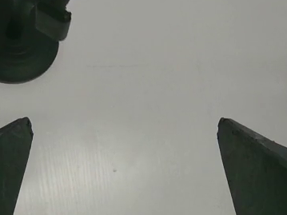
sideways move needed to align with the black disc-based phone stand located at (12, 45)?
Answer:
Roughly 133 mm left.
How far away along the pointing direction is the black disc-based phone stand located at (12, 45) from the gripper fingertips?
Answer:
189 mm from the fingertips.
